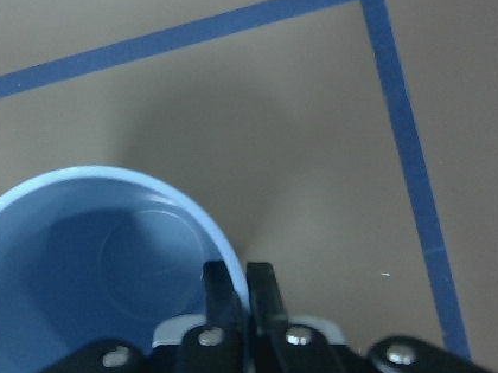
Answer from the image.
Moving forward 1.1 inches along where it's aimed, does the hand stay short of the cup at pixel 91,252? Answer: yes
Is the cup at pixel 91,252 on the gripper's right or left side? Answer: left
